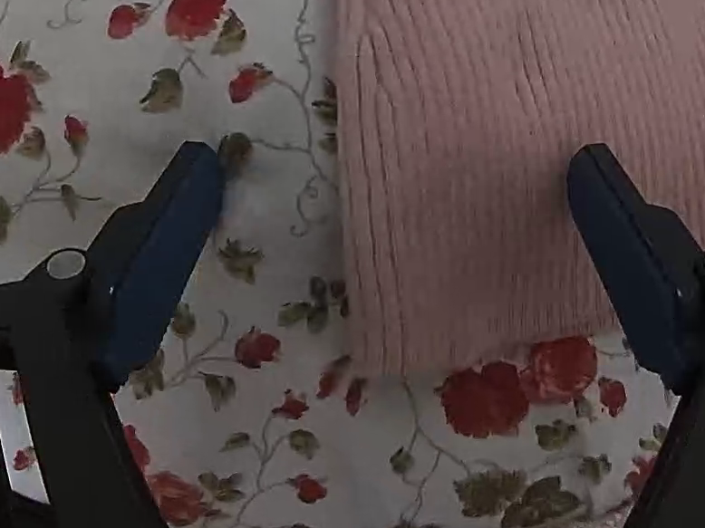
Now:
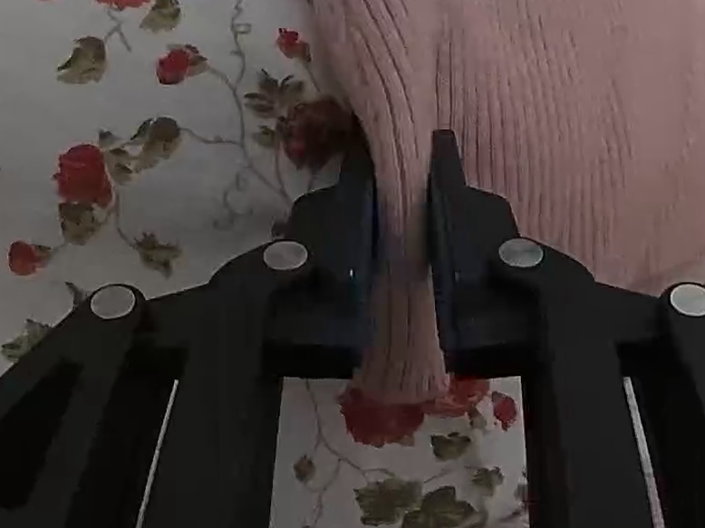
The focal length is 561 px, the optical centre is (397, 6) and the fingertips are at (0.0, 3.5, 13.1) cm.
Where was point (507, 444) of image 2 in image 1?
[615, 431]
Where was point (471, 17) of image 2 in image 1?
out of view
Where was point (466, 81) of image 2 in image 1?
[544, 64]
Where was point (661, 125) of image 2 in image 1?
out of view
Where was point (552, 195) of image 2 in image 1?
[652, 168]
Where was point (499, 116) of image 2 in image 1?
[585, 94]
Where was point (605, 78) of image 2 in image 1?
[695, 41]
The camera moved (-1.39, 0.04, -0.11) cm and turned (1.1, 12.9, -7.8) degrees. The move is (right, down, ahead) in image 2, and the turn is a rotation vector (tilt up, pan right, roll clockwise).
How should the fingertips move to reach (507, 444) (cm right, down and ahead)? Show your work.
In image 1: (615, 431)
Lens distortion: too large to triangulate
Estimated depth ~ 11.5 cm
Right of the camera ~ 3.0 cm
Down from the camera ~ 11.9 cm
Offset = (right, down, depth) - fingertips = (3.0, 11.9, 11.5) - (0.0, 3.5, 13.1) = (3.0, 8.4, -1.6) cm
Would closing now pinch that exact spot? no
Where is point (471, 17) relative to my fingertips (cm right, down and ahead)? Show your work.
In image 1: out of view, so can't triangulate
Estimated depth ~ 13.3 cm
Right of the camera = (x - centre x) * depth / focal length = (471 - 397) * 13.3 / 561 = 1.8 cm
Down from the camera = (y - centre y) * depth / focal length = (17 - 6) * 13.3 / 561 = 0.3 cm
Offset = (right, down, depth) - fingertips = (1.8, 0.3, 13.3) - (0.0, 3.5, 13.1) = (1.8, -3.2, 0.2) cm
Would closing now pinch that exact spot? no
